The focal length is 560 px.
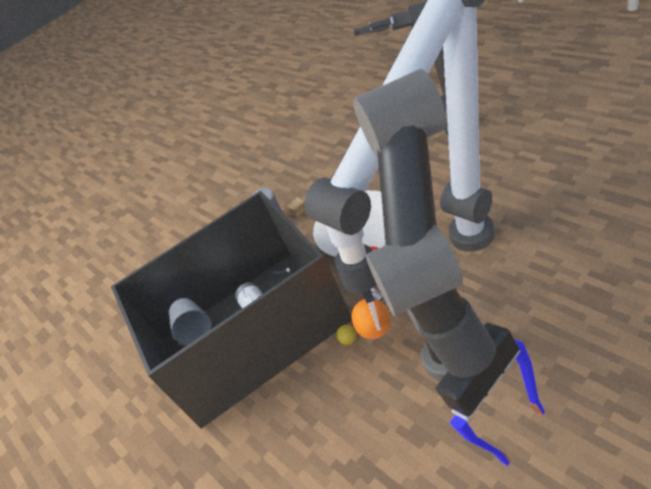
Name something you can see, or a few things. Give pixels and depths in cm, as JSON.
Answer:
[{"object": "cup", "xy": [188, 322], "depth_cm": 133.1}, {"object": "ball", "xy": [346, 334], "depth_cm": 119.9}]

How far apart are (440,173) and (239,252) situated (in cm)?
57.5

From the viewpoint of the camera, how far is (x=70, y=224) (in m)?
1.902

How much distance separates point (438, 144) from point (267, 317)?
0.776m

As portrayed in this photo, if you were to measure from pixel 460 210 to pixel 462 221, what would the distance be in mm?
46

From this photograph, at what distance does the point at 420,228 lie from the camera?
558mm

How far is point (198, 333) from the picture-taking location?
1290 millimetres

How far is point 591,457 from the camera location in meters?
0.928

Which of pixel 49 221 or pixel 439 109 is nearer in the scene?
pixel 439 109

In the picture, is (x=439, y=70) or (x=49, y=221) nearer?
(x=439, y=70)

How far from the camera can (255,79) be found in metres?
2.213

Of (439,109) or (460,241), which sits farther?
(460,241)

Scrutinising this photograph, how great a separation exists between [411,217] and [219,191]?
1.291m

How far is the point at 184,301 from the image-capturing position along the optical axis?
129.9 cm

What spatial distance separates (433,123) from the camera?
57.9 centimetres

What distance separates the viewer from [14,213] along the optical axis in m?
2.070

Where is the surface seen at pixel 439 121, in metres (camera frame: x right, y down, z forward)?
(0.118, -0.126, 0.580)

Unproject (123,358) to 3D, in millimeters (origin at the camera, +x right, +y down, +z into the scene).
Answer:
(-502, 282, 1405)
